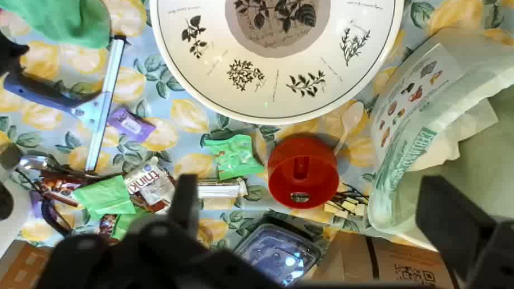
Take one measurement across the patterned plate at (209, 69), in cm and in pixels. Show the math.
True size ≈ 33.6 cm
Edge pixels: (154, 32), (398, 32)
Size in the image = 398 - 154 = 244 px
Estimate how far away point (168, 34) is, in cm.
60.6
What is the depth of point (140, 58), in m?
0.680
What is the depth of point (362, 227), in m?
0.821
